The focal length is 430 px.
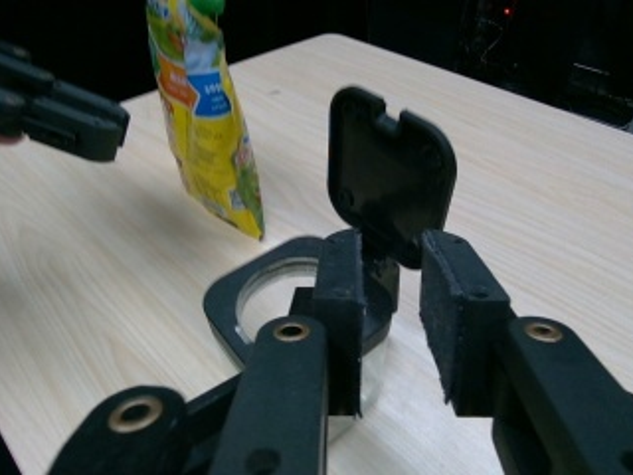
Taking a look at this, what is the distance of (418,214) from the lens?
0.181 m

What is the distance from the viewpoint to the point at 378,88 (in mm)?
551

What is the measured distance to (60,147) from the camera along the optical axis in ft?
0.778

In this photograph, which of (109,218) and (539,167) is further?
(539,167)

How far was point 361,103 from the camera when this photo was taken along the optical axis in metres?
0.183

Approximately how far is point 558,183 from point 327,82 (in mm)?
316

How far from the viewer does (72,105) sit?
0.808 ft

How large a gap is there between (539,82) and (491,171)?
153.4 centimetres

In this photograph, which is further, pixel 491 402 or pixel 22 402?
pixel 22 402

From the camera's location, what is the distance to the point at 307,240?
0.233 m

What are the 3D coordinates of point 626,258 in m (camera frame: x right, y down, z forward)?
(0.248, 0.017, 0.322)

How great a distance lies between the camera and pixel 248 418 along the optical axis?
0.053m

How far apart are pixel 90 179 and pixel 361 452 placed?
34.7 centimetres

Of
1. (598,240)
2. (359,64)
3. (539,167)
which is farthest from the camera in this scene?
(359,64)

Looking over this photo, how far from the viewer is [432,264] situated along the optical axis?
91 millimetres

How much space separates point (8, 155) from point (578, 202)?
55.4 cm

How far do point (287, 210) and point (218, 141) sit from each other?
10.1 centimetres

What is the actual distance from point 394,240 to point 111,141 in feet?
0.535

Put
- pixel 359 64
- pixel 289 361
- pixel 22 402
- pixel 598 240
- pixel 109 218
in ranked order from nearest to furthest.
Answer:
pixel 289 361
pixel 22 402
pixel 598 240
pixel 109 218
pixel 359 64

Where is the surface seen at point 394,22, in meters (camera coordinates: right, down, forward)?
(0.279, -0.761, 1.499)

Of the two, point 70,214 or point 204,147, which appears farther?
point 70,214

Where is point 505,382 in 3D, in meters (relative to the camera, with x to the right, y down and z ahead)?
(0.031, 0.024, 0.068)

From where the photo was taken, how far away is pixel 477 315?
73 mm
